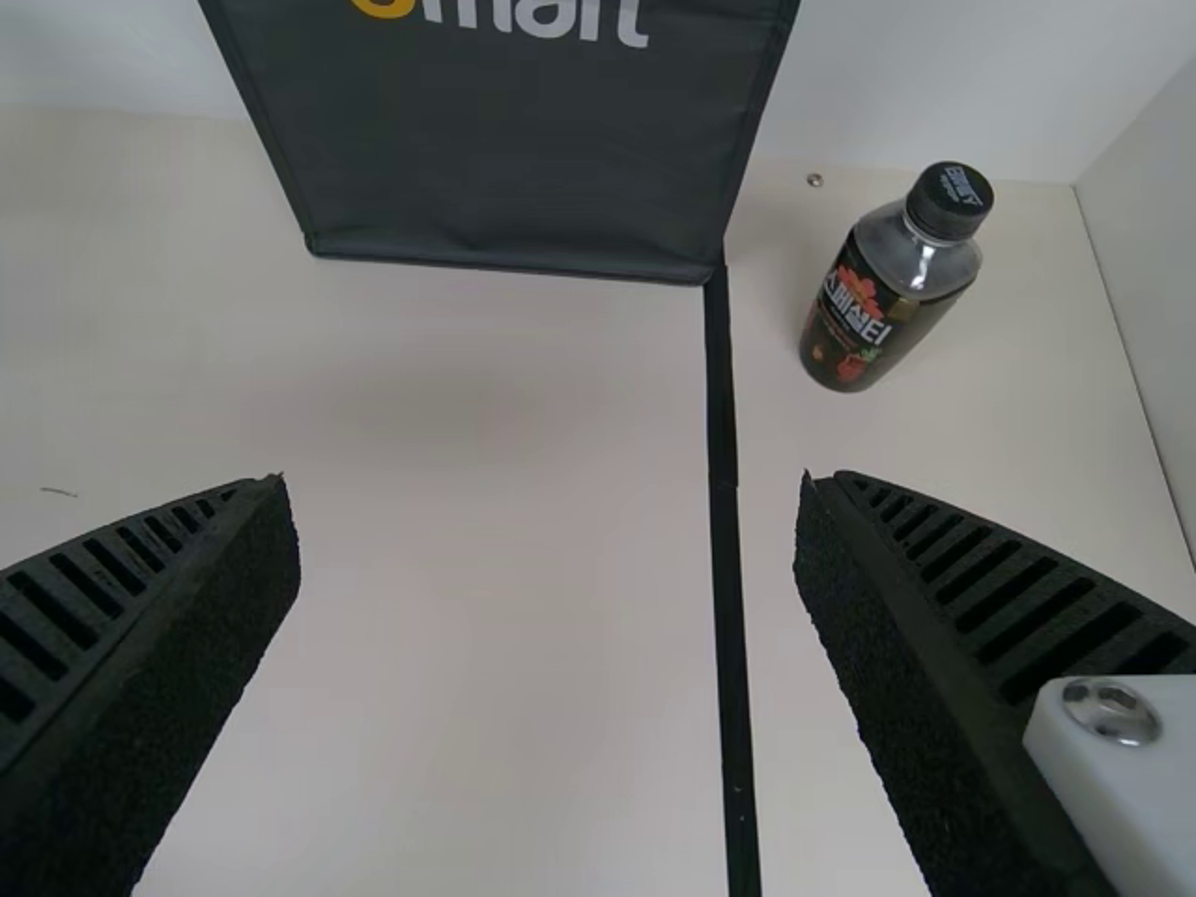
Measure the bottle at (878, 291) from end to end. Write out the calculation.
Real size ≈ 16.2 cm
Opposite edges: (807, 368), (984, 178)
Size in the image = √((984 - 807)² + (368 - 178)²) = 260 px
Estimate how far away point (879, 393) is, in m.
0.51
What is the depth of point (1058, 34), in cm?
49.0
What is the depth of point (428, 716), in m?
0.40
